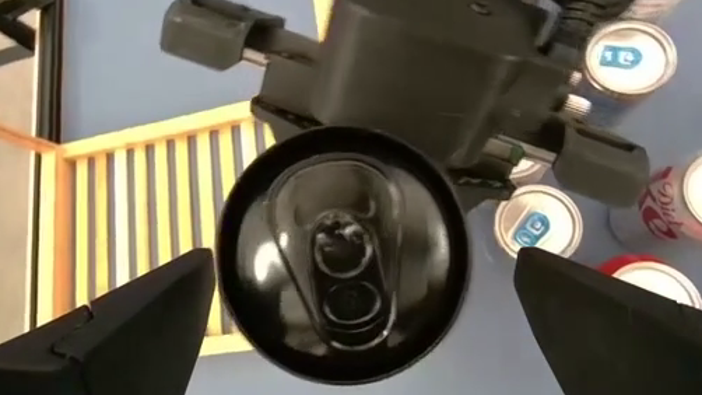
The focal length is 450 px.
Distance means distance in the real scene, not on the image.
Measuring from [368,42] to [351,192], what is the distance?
0.039 m

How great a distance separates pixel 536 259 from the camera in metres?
0.101

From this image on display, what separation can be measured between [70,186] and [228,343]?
10.85 inches

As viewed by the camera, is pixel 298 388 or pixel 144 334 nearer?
pixel 144 334

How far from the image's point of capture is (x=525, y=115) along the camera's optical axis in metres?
0.127

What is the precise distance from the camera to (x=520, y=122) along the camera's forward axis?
0.425 ft

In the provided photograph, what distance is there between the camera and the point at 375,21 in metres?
0.109

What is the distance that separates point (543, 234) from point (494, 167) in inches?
5.93

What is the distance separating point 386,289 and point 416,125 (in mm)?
46

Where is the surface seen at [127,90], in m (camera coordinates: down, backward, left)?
(-0.131, -0.535, 0.274)

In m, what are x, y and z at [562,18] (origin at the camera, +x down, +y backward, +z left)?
(-0.048, -0.124, -0.057)

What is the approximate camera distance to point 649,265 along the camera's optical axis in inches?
11.69

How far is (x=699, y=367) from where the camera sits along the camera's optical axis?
6.4 centimetres

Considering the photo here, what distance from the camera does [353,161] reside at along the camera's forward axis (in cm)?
10.0

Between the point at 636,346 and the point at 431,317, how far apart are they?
37mm

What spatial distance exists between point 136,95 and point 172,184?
0.431 feet

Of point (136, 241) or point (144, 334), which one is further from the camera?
point (136, 241)

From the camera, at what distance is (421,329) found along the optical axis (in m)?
0.097

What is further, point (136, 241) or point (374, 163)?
point (136, 241)

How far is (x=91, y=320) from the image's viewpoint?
0.067 meters

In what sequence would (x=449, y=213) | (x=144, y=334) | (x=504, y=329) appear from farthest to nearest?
(x=504, y=329)
(x=449, y=213)
(x=144, y=334)

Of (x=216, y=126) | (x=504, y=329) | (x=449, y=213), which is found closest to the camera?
(x=449, y=213)

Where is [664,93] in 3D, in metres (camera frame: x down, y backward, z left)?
(-0.097, -0.431, -0.290)
